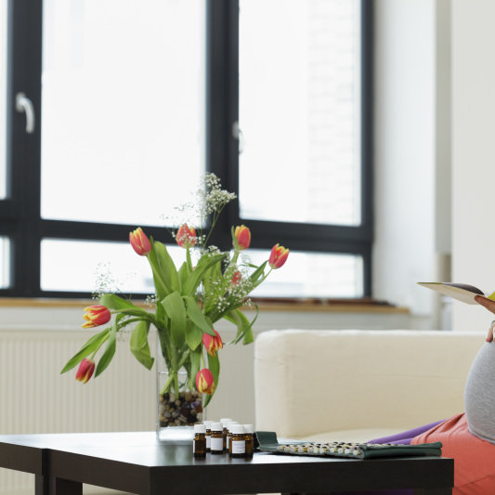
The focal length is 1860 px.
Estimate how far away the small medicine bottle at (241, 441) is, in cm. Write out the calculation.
Edges: (240, 424), (240, 458)
Physical size ≈ 5.0 cm
Apparent size = 458 − 424 = 34 px
Depth = focal length × physical size / apparent size = 1860 × 5.0 / 34 = 273.5 cm
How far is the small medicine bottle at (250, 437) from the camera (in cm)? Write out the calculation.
Edges: (248, 424), (251, 454)
Physical size ≈ 4.5 cm
Apparent size = √((251 − 248)² + (454 − 424)²) = 30 px
Depth = focal length × physical size / apparent size = 1860 × 4.5 / 30 = 279.0 cm
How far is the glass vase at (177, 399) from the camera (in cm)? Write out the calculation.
Edges: (157, 341), (159, 441)
Physical size ≈ 16.6 cm
Apparent size = √((159 − 157)² + (441 − 341)²) = 100 px
Depth = focal length × physical size / apparent size = 1860 × 16.6 / 100 = 308.8 cm
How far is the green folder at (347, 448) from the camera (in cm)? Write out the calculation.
Edges: (255, 441), (442, 454)
Physical size ≈ 27.6 cm
Apparent size = √((442 − 255)² + (454 − 441)²) = 187 px
Depth = focal length × physical size / apparent size = 1860 × 27.6 / 187 = 274.5 cm
